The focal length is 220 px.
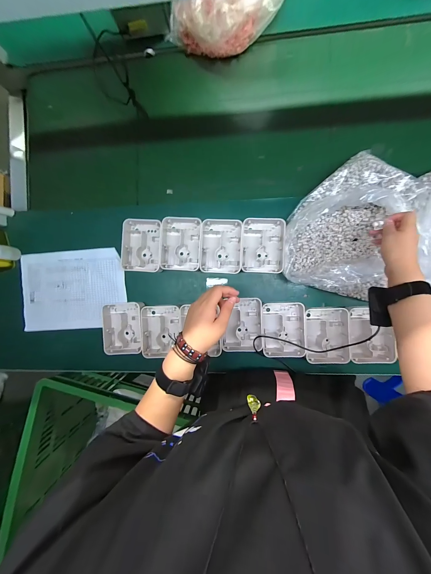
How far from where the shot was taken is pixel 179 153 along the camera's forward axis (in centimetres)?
56.4

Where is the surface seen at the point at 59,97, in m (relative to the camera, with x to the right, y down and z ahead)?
(-0.467, -0.568, 0.662)

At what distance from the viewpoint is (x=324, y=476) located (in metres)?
0.193

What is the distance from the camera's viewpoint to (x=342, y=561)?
5.76 inches

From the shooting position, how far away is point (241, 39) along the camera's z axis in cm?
54.0

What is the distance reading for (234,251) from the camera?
559 mm

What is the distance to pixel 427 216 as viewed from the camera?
456 mm

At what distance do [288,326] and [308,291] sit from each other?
100 mm

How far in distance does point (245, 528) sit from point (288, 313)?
17.00 inches

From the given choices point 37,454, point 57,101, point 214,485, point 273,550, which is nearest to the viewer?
point 273,550

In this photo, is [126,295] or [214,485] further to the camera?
[126,295]

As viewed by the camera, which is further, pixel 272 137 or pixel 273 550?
pixel 272 137

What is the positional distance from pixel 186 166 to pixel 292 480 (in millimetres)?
633

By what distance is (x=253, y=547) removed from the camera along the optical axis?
156 millimetres

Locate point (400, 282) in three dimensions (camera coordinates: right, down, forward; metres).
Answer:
(0.290, -0.006, 0.346)

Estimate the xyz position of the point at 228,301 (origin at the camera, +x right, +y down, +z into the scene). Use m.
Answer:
(0.021, 0.023, 0.356)

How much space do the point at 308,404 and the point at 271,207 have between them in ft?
1.496

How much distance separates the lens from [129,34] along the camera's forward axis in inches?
21.63

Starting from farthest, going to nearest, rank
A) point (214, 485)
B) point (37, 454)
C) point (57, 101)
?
point (57, 101), point (37, 454), point (214, 485)

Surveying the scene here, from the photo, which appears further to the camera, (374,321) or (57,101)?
(57,101)

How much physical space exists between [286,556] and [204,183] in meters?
0.639

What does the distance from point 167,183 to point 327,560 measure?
26.10 inches

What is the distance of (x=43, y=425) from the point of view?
58.2 centimetres
